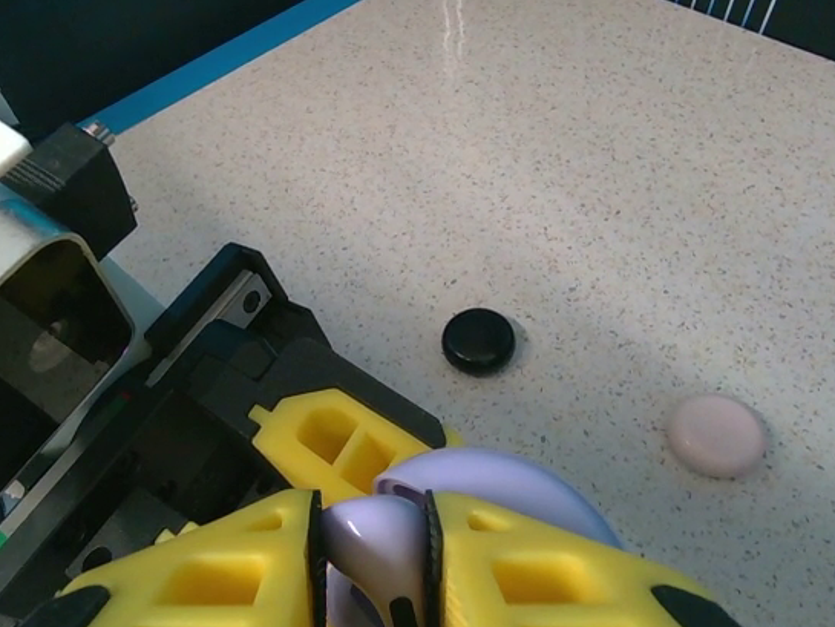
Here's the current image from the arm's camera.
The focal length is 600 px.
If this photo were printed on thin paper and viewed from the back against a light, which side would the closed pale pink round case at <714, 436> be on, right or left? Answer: left
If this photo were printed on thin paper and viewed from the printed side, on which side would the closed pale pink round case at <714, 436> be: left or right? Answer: right
